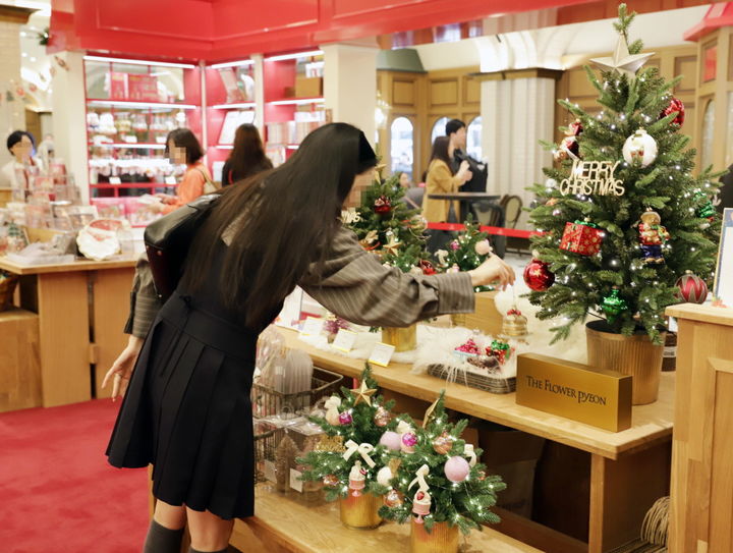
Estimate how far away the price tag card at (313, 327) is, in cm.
312.9
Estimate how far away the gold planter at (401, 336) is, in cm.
278.7
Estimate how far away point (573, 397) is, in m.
2.111
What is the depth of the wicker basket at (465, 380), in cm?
237.7
